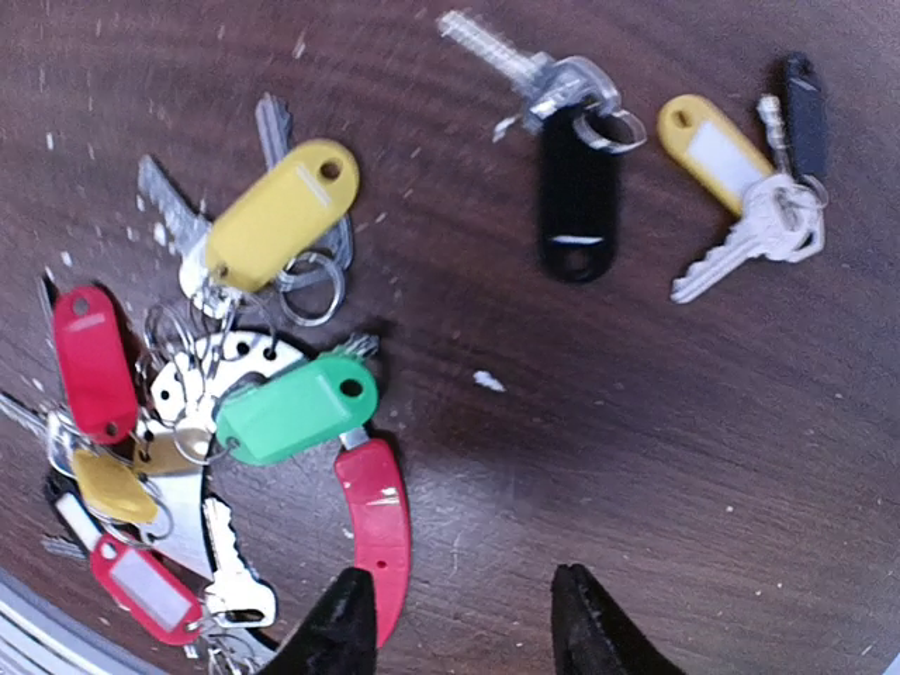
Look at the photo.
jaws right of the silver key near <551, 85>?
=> no
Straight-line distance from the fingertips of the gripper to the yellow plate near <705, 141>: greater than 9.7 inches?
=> no
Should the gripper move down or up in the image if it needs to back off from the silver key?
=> down
